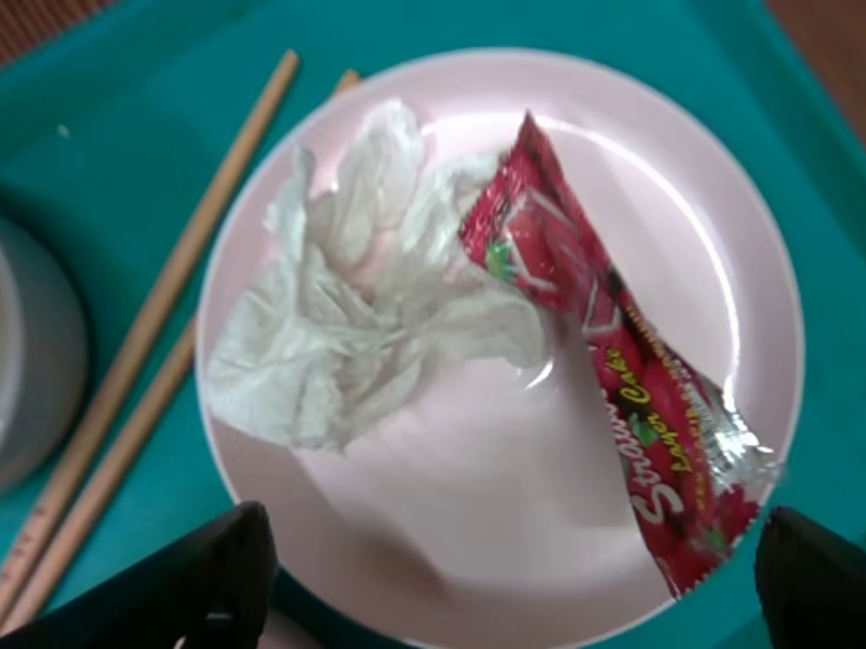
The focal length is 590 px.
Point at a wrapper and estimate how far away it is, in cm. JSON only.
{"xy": [700, 471], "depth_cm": 14.3}
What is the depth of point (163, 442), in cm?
19.5
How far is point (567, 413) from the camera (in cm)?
19.7
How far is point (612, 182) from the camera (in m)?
0.20
